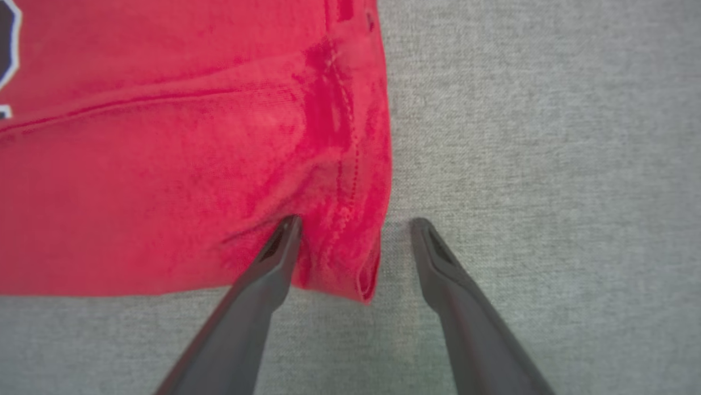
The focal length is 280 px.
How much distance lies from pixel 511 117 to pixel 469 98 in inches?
0.64

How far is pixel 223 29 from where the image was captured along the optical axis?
0.099 m

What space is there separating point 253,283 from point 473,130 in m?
0.087

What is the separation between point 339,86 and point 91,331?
134mm

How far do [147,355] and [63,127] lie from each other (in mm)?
93

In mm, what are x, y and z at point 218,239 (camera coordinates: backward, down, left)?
(-99, 15, 47)

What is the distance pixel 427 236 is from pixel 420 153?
2.9cm

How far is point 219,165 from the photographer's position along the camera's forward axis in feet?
0.325

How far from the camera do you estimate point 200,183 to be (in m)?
0.099

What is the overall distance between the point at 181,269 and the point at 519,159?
0.128 m

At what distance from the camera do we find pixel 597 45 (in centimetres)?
10.0

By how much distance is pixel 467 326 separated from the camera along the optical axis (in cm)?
6.6

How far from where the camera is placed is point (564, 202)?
0.098 meters

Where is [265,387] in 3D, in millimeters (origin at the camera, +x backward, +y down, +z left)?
(-101, 71, 32)

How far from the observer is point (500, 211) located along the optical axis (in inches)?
3.87

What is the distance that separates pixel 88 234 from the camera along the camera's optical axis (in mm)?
99

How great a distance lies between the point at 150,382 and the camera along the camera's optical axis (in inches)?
4.04

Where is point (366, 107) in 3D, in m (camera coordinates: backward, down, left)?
(-0.094, -0.031, -0.005)
